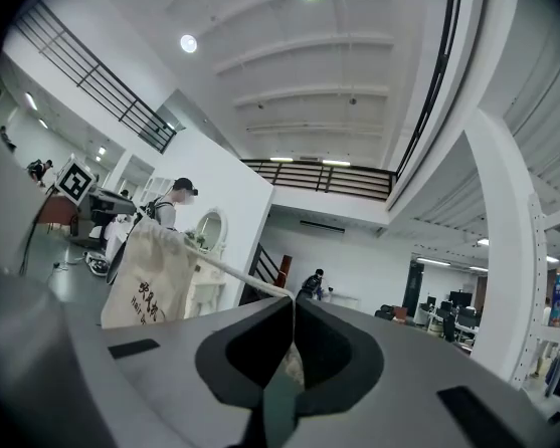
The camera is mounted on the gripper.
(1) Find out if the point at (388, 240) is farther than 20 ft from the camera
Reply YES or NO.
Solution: NO
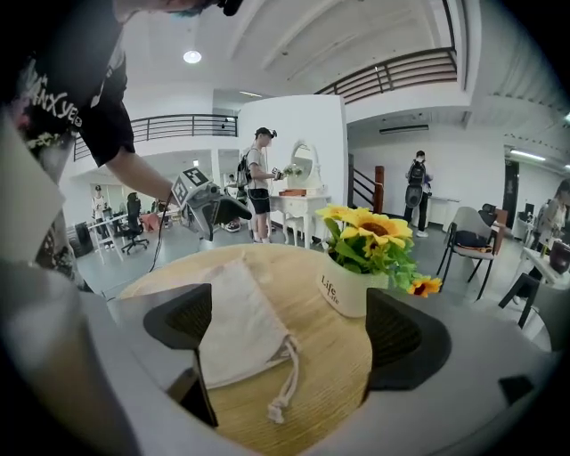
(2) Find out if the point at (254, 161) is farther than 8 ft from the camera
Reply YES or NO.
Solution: NO
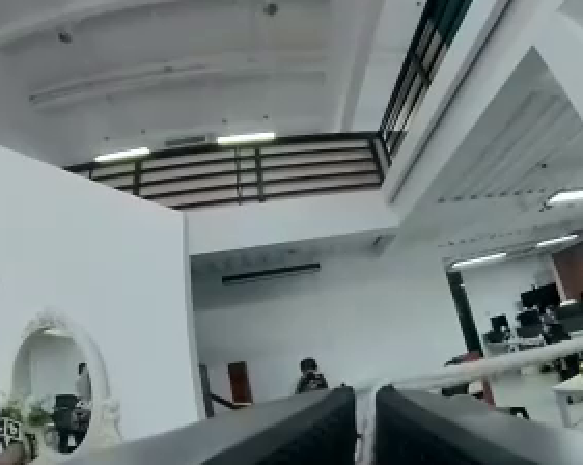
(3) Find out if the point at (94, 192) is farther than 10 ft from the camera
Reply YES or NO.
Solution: NO
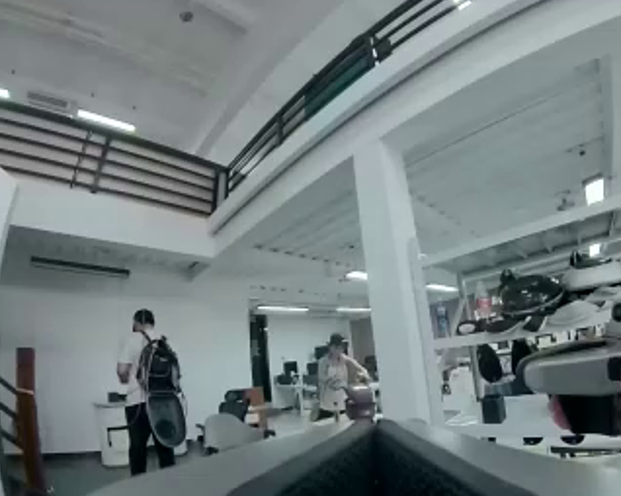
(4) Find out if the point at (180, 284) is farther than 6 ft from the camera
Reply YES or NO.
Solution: YES
